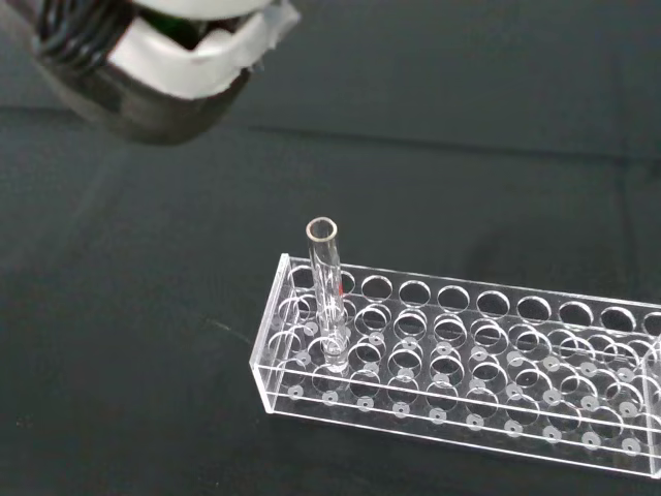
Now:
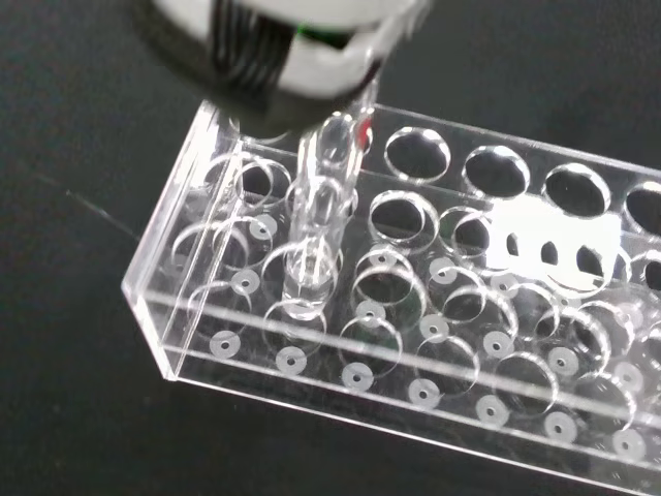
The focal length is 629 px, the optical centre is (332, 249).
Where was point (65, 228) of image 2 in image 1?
[208, 339]
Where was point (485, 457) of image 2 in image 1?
[435, 440]
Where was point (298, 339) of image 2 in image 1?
[331, 381]
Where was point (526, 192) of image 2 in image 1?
[429, 300]
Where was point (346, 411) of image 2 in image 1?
[360, 422]
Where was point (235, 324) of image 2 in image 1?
[300, 376]
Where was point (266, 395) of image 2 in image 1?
[318, 416]
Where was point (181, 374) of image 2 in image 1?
[275, 409]
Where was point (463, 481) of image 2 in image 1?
[424, 453]
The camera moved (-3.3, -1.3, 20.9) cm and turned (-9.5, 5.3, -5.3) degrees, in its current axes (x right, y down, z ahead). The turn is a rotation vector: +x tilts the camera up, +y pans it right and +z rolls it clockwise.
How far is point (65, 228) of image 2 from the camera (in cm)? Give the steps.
Match in image 1: (208, 339)
Lens distortion: small
Corrected for the turn = (208, 339) rotated by (9.5, -5.3, 5.3) degrees = (144, 220)
Disparity in x = 144 - 65 = 79 px
Pixels from centre = 144 - 332 = -188 px
Depth = (focal length * move right - pixels from centre * move ahead) / disparity = (629 * (-3.3) - (-188) * 20.9) / 79 = (-2075.7 - (-3929.2)) / 79 = 1853.5 / 79 = 23.5 cm
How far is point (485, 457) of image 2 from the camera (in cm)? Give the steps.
Match in image 1: (435, 440)
Lens distortion: small
Corrected for the turn = (435, 440) rotated by (9.5, -5.3, 5.3) degrees = (361, 335)
Disparity in x = 361 - 485 = -124 px
Pixels from centre = 361 - 332 = 29 px
Depth = (focal length * move right - pixels from centre * move ahead) / disparity = (629 * (-3.3) - 29 * 20.9) / (-124) = (-2075.7 - 606.1) / (-124) = -2681.8 / (-124) = 21.6 cm
